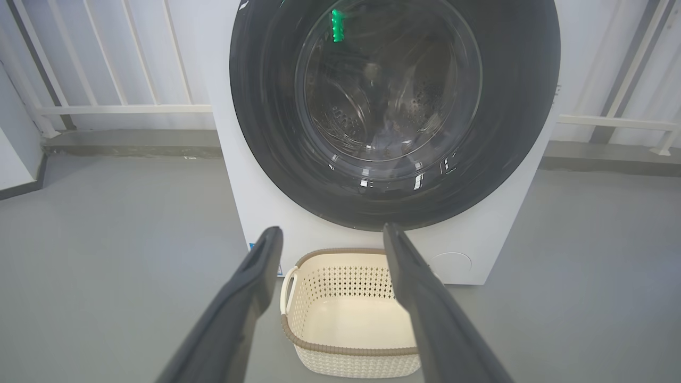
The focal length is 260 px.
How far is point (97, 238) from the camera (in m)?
0.779
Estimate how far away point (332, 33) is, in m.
0.390
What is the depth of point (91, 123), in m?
1.264
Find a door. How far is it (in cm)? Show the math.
Location: (266, 133)
Endpoints: (237, 115), (546, 115)
Size in pixels = 546 - 237 = 309 px
Physical size ≈ 46.0 cm
Distance from the camera = focal length · physical size / size in pixels = 260 · 46.0 / 309 = 38.7 cm
